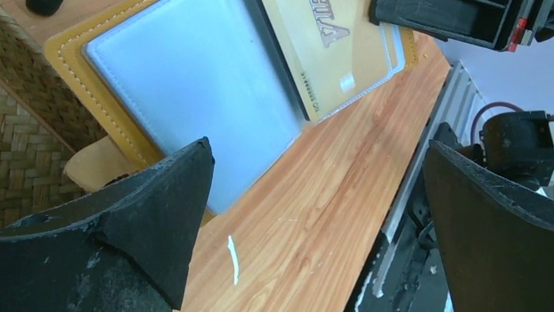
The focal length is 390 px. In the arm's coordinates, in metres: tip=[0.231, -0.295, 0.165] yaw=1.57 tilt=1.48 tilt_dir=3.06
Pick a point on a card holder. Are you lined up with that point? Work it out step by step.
Card holder: at (172, 64)
Where the gripper would land if lowered vertically: (248, 182)
Offset right in the image ~ -0.055 m
Offset up in the image ~ 0.024 m
Image right, in the arm's axes = (cos(yaw), sin(yaw)) = (cos(1.57), sin(1.57)) = (0.001, 1.000)
Image up, in the arm's axes = (-sin(yaw), cos(yaw)) = (-1.000, 0.001)
Move = offset right * image right + offset up * image up = -0.055 * (0.001, 1.000) + 0.024 * (-1.000, 0.001) = (-0.024, -0.055) m
New position = tip + move = (0.231, -0.295) + (-0.024, -0.055) = (0.207, -0.350) m
Distance to move = sqrt((-0.024)**2 + (-0.055)**2) = 0.060 m
Lined up (within 0.02 m)? 0.060 >= 0.02, so no
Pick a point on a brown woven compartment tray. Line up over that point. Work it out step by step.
Brown woven compartment tray: at (14, 121)
Where the gripper would land if lowered vertically: (248, 182)
Offset right in the image ~ -0.093 m
Offset up in the image ~ 0.038 m
Image right, in the arm's axes = (cos(yaw), sin(yaw)) = (cos(1.57), sin(1.57)) = (0.001, 1.000)
Image up, in the arm's axes = (-sin(yaw), cos(yaw)) = (-1.000, 0.001)
Move = offset right * image right + offset up * image up = -0.093 * (0.001, 1.000) + 0.038 * (-1.000, 0.001) = (-0.038, -0.093) m
New position = tip + move = (0.231, -0.295) + (-0.038, -0.093) = (0.193, -0.388) m
Distance to move = sqrt((-0.038)**2 + (-0.093)**2) = 0.100 m
Lined up before the move (within 0.02 m)? 0.100 >= 0.02, so no
